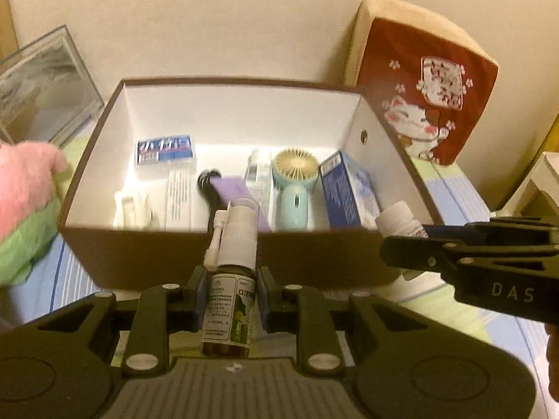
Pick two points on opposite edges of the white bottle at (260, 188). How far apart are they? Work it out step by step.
Actual size: about 3.3 cm
Opposite edges: (248, 189), (273, 187)
Apparent size = sqrt((273 - 248)^2 + (189 - 187)^2) = 25 px
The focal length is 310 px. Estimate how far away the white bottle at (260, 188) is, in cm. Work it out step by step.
Depth = focal length * actual size / apparent size = 310 * 3.3 / 25 = 40.9 cm
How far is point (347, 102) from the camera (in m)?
0.41
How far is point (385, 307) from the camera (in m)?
0.08
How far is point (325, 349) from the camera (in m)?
0.06
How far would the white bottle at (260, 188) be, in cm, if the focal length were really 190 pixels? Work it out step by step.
Depth = focal length * actual size / apparent size = 190 * 3.3 / 25 = 25.1 cm
